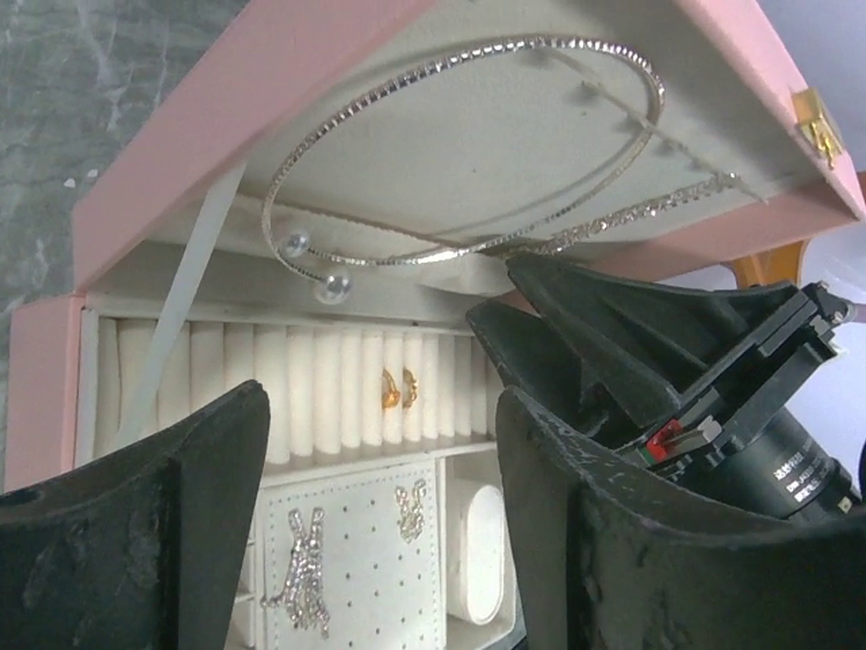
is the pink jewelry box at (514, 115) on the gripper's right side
yes
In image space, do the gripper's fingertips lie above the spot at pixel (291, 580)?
yes
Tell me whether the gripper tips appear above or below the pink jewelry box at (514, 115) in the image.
below
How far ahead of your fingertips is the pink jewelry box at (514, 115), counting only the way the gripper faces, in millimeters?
54
